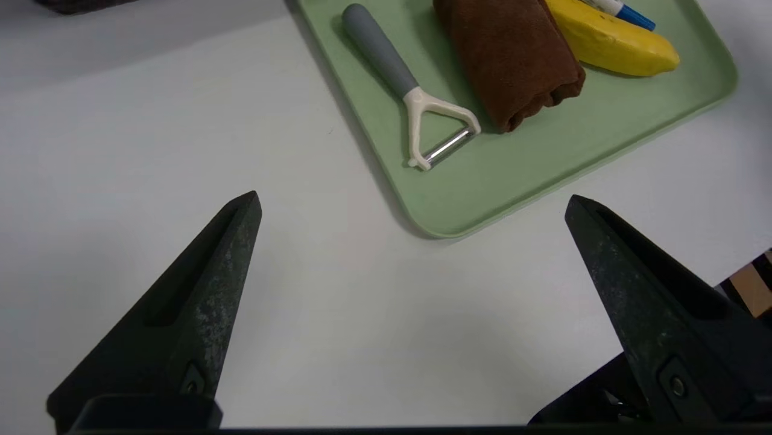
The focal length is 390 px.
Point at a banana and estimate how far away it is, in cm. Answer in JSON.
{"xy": [615, 46], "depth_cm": 33.0}
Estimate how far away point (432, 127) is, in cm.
31.6
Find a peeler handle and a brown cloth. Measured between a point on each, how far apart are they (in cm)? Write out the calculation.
Peeler handle: pixel (363, 29), depth ≈ 30.3 cm
Brown cloth: pixel (523, 70), depth ≈ 28.4 cm
Offset in the image plane ≈ 12.5 cm
Depth offset = 30.3 - 28.4 = 1.9 cm
Total distance = √(offset in the image plane² + depth offset²) = √(12.5² + 1.9²) = 12.6 cm
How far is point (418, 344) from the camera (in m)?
0.278
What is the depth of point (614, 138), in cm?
34.6
